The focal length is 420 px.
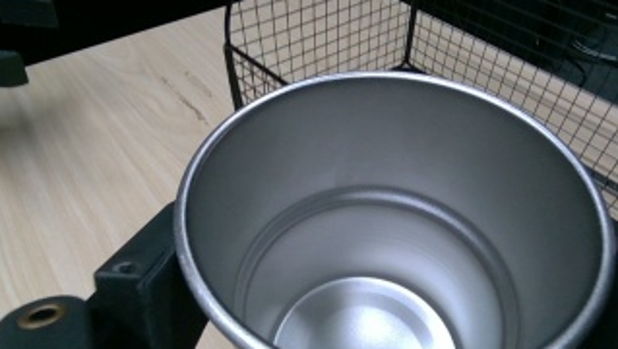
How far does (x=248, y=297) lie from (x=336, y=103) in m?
0.048

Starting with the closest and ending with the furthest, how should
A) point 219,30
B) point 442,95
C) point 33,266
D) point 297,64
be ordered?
point 442,95
point 33,266
point 297,64
point 219,30

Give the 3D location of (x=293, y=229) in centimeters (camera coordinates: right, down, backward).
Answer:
(-0.4, 1.4, -11.0)

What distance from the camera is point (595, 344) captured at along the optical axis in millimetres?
67

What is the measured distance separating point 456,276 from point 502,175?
0.034 m

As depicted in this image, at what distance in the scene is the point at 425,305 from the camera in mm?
120

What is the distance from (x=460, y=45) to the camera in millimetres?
491

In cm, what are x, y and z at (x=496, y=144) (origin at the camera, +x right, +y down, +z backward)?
(3.9, -0.6, -8.5)

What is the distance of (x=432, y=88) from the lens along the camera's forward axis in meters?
0.088

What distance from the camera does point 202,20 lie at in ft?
1.813

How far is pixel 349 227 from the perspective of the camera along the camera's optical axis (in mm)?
118

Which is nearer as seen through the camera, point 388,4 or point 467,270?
point 467,270

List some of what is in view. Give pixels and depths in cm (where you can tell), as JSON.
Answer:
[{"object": "basket", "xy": [524, 59]}, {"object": "cup", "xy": [390, 272], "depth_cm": 12.4}]

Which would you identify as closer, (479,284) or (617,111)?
(479,284)

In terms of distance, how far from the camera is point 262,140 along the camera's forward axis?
89 millimetres

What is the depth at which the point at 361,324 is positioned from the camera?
117 mm

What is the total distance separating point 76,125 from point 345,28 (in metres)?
0.323

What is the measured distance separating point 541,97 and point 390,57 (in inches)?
6.54
